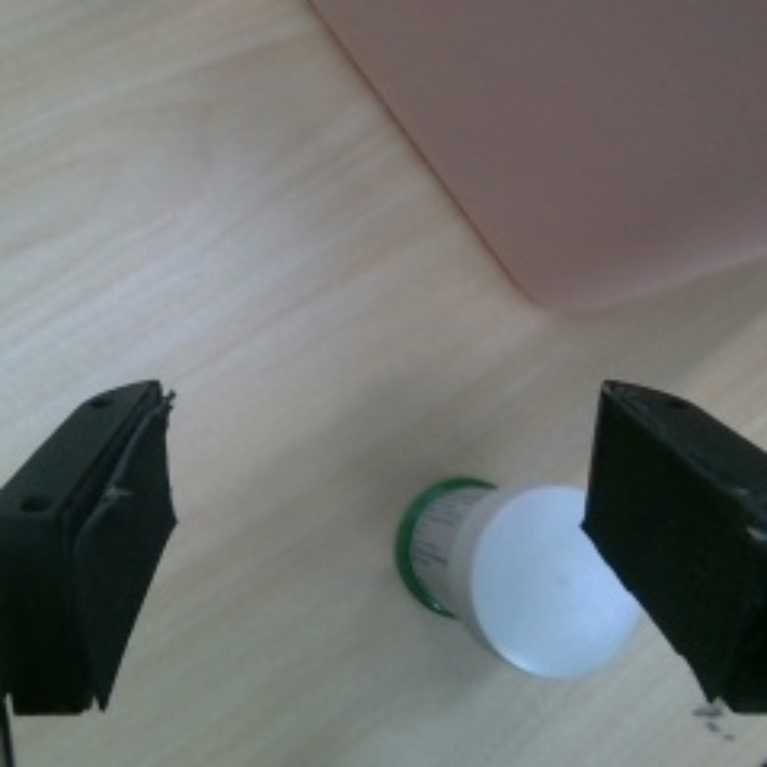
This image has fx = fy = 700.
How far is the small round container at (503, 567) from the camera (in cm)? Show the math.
Physical size ≈ 3.7 cm
Edge pixels: (477, 633), (574, 490)
Size in the image = √((574 − 477)² + (633 − 490)²) = 173 px
Distance = focal length × physical size / size in the image = 700 × 3.7 / 173 = 15.0 cm
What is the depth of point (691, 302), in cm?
22.2
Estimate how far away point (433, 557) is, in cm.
17.0
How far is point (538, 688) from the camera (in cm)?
20.0
